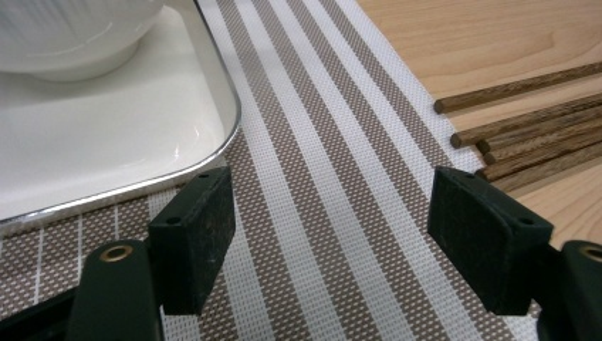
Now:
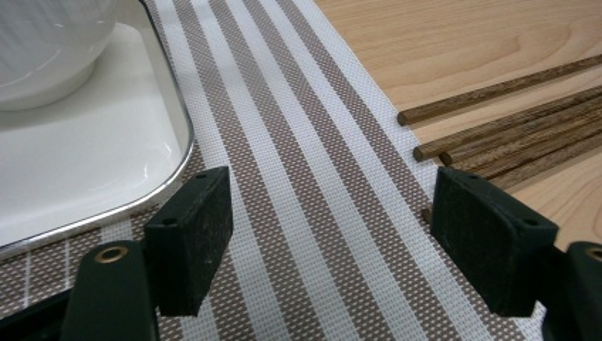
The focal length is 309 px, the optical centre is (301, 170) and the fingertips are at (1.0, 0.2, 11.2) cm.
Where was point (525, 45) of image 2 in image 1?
[559, 41]
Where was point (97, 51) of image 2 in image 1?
[142, 31]
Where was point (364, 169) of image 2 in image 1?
[402, 154]
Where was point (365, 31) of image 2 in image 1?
[399, 22]
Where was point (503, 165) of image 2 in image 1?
[541, 155]
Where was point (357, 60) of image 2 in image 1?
[392, 49]
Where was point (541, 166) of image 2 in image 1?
[580, 158]
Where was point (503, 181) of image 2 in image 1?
[541, 170]
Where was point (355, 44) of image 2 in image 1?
[390, 34]
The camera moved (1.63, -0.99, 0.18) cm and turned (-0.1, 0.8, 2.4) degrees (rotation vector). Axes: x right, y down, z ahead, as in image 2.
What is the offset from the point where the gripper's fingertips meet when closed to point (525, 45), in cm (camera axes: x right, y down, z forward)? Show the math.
Same point in image 1: (559, 41)
Lens distortion: small
Without the rotation = (559, 41) rotated by (0.1, -0.8, -2.4) degrees = (546, 31)
Shift in x = 546 - 525 = 21 px
Pixels from centre = 546 - 301 = 245 px
Depth = (focal length × move right - pixels from centre × move ahead) / shift = (309 × 1.63 - 245 × 0.18) / 21 = (503.67 - 44.1) / 21 = 459.57 / 21 = 21.9 cm
Right of the camera ≈ 16.0 cm
Down from the camera ≈ -9.0 cm
Offset = (right, down, depth) - fingertips = (16.0, -9.0, 21.9) - (1.0, 0.2, 11.2) = (15.0, -9.2, 10.7) cm
Would the fingertips close on that exact spot? no
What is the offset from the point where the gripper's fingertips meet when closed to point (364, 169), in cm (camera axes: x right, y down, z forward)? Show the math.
Same point in image 1: (402, 154)
Lens distortion: small
Without the rotation = (402, 154) rotated by (0.1, -0.8, -2.4) degrees = (396, 149)
Shift in x = 396 - 364 = 32 px
Pixels from centre = 396 - 301 = 95 px
Depth = (focal length × move right - pixels from centre × move ahead) / shift = (309 × 1.63 - 95 × 0.18) / 32 = (503.67 - 17.1) / 32 = 486.57 / 32 = 15.2 cm
Right of the camera = (x - centre x) × depth / focal length = (364 - 301) × 15.2 / 309 = 3.1 cm
Down from the camera = (y - centre y) × depth / focal length = (169 - 170) × 15.2 / 309 = 0.0 cm
Offset = (right, down, depth) - fingertips = (3.1, 0.0, 15.2) - (1.0, 0.2, 11.2) = (2.1, -0.2, 4.0) cm
Would the fingertips close on that exact spot? no
